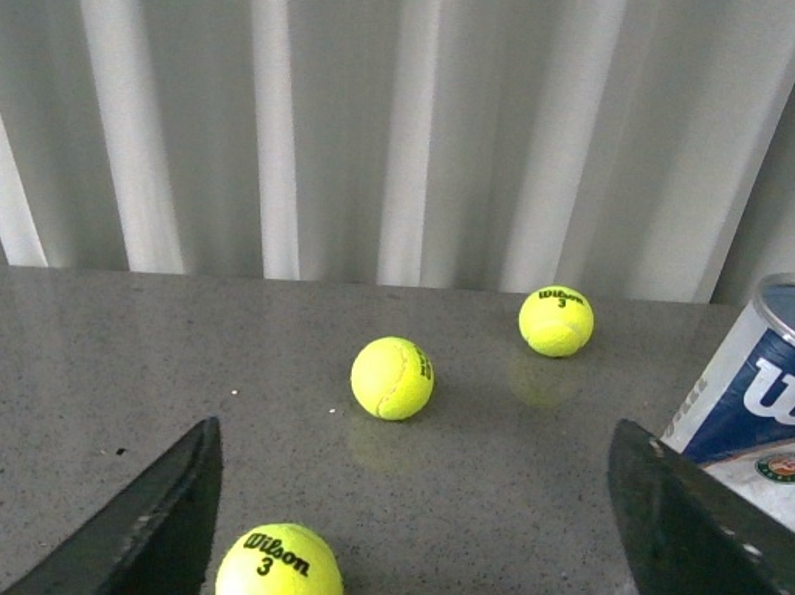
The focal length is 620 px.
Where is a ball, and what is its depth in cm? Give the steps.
Position in the image: (279, 583)
Endpoints: (216, 591), (341, 591)
Span in pixels = 341 - 216 = 125 px
Actual span ≈ 6.7 cm
Depth = focal length · actual span / span in pixels = 620 · 6.7 / 125 = 33.2 cm
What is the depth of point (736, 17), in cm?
55.8
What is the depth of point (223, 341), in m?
0.603
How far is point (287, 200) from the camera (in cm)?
65.8
